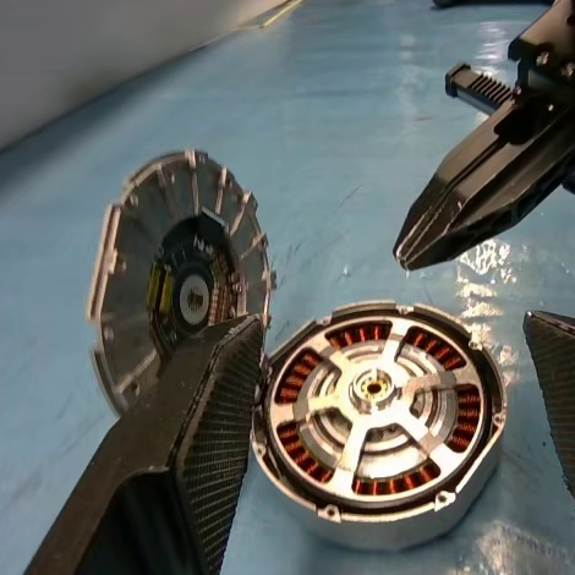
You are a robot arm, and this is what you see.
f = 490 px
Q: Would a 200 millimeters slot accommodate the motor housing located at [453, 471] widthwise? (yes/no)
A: yes
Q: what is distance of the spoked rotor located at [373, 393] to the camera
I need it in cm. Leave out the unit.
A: 18.1
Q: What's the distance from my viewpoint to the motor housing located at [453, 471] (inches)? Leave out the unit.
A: 6.1
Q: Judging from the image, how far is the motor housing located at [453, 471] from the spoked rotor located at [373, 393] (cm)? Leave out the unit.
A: 4.1
